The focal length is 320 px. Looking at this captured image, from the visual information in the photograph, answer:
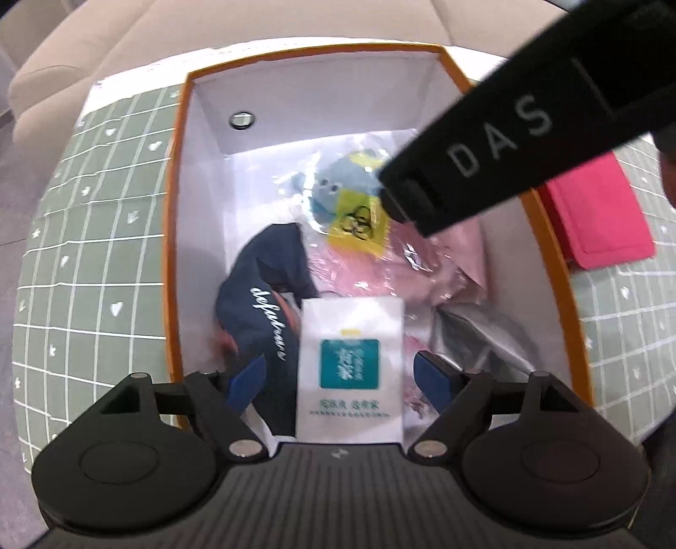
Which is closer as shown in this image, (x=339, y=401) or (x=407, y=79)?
(x=339, y=401)

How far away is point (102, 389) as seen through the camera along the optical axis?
0.22 metres

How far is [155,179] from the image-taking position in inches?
11.30

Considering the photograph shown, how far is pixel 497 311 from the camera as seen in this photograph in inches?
8.23

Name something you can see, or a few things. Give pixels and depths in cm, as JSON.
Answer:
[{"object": "navy cap", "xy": [262, 287], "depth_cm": 20.0}, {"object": "teal logo", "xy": [349, 372], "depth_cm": 19.3}, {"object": "yellow tag", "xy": [359, 224], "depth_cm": 24.1}, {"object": "green checked cloth", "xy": [85, 254], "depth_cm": 26.0}, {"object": "orange-rimmed white box", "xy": [174, 237], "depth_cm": 15.1}, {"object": "magenta box", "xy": [600, 224], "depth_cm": 15.9}]

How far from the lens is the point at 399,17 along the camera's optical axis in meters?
0.41

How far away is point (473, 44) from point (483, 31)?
7.8 cm

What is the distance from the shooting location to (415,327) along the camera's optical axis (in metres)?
0.25

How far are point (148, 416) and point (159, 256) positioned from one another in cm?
24.0

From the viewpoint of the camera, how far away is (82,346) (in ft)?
0.76

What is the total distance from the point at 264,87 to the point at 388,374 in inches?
9.54

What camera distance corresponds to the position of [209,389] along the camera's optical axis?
0.283 ft

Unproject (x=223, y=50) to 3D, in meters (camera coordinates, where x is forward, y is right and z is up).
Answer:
(0.362, -0.177, 0.355)

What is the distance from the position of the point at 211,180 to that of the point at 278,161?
0.08m

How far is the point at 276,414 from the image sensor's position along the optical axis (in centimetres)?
18.7

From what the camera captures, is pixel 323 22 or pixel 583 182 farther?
pixel 323 22

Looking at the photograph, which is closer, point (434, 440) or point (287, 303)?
point (434, 440)

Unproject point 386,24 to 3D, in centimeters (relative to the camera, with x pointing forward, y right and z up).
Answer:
(40.5, 8.2, 44.6)
